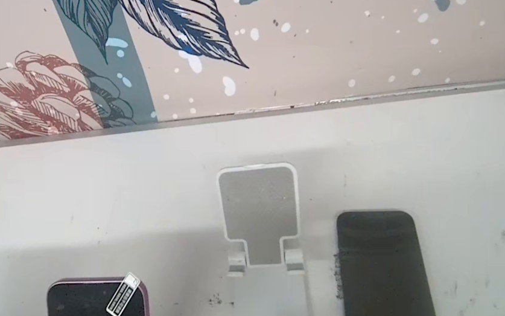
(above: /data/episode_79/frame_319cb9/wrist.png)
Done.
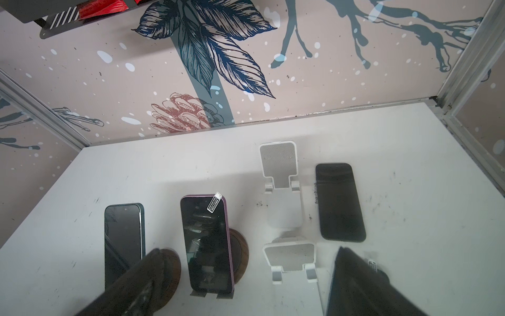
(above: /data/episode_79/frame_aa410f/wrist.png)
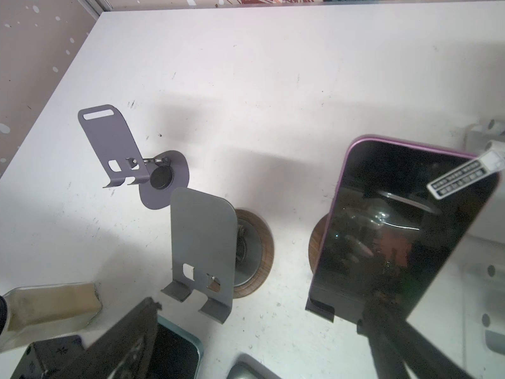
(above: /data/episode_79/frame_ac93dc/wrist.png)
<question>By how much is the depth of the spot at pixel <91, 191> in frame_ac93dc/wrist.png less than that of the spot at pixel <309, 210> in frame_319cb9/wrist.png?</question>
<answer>9.4 centimeters</answer>
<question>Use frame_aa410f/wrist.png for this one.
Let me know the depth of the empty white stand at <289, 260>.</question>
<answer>Approximately 24.1 centimeters</answer>
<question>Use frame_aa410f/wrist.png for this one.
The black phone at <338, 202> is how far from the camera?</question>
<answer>Approximately 33.7 centimeters</answer>
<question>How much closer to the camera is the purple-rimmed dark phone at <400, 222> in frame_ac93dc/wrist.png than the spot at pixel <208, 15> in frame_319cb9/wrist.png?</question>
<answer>38.0 centimeters</answer>
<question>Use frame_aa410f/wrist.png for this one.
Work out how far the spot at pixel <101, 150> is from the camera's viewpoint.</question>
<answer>Approximately 64.0 centimeters</answer>
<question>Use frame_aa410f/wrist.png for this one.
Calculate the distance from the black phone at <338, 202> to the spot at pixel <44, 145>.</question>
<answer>Approximately 93.4 centimeters</answer>
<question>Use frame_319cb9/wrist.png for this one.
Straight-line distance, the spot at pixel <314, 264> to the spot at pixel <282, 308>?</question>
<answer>Approximately 5.4 centimeters</answer>
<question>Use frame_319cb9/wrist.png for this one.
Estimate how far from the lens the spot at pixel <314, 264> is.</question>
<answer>Approximately 40.7 centimeters</answer>
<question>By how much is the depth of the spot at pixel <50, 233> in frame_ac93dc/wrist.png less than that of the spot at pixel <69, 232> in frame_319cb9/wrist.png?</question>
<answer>10.1 centimeters</answer>
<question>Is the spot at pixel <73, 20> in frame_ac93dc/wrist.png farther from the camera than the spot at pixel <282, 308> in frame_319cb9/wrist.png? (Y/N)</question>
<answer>Y</answer>
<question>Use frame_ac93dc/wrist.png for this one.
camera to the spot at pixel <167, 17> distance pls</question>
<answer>Approximately 43.5 centimeters</answer>
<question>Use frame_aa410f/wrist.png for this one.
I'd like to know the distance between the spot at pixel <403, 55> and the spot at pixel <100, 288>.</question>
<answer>Approximately 79.2 centimeters</answer>
